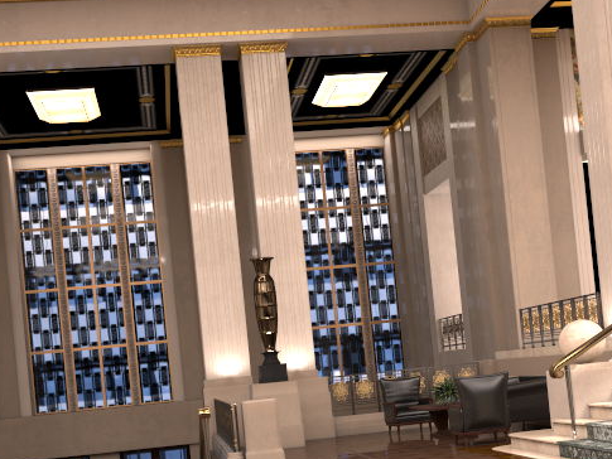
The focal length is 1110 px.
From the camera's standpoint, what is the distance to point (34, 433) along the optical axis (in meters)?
23.1

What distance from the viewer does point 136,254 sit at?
2481 cm

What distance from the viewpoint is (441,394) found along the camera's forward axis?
14749mm

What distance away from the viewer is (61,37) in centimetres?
1764

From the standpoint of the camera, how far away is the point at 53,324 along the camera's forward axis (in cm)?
2438

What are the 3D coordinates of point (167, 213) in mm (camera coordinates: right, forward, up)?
(-3003, 24423, 320)

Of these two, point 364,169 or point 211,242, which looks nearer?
point 211,242

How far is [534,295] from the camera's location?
17.4 m

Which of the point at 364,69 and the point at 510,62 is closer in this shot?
the point at 510,62

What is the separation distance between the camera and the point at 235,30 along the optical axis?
17984 mm

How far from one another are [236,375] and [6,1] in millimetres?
6690

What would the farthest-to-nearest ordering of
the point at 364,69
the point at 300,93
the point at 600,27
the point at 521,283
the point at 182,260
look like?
the point at 182,260, the point at 300,93, the point at 364,69, the point at 521,283, the point at 600,27

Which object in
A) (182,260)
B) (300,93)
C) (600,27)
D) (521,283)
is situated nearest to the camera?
(600,27)

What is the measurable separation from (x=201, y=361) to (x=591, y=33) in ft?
43.2

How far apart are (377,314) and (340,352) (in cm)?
123

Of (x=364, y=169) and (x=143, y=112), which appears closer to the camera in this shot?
(x=143, y=112)

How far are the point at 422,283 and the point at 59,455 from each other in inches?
332

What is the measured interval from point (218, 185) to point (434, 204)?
21.9ft

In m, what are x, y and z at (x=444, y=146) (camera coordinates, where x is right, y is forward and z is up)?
(2.65, 21.37, 1.56)

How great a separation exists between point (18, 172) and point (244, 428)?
1418 cm

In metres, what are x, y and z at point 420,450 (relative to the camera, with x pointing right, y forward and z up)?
(1.36, 12.94, -2.62)

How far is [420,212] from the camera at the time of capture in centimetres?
2342

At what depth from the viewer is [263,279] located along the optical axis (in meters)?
16.3
